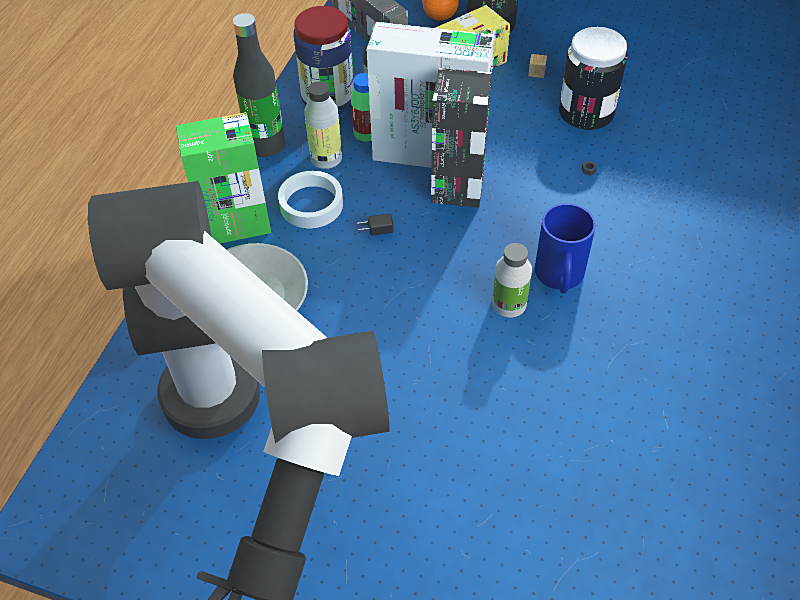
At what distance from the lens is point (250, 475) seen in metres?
1.097

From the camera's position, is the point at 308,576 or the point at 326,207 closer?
the point at 308,576

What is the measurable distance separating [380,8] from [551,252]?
566 mm

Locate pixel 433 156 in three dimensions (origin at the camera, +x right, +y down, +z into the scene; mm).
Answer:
(47, -201, 1283)

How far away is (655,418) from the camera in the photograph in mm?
1135

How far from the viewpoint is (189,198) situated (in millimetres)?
870

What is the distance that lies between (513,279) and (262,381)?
44.4 centimetres

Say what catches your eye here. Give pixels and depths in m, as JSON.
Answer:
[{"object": "bottle", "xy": [257, 89], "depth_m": 1.319}]

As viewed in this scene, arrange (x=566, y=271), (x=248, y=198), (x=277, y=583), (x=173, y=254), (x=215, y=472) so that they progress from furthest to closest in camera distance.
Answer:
(x=248, y=198), (x=566, y=271), (x=215, y=472), (x=173, y=254), (x=277, y=583)

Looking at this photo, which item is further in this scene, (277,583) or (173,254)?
(173,254)

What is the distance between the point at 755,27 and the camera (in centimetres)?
160.0

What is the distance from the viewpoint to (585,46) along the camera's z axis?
135.8cm

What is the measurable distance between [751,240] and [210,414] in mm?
790

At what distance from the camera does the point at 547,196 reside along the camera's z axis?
4.477ft

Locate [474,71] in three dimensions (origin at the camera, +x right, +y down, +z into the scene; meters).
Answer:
(0.101, -0.308, 1.235)

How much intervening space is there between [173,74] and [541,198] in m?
1.745

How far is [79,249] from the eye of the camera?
2350mm

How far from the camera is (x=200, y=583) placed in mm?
1019
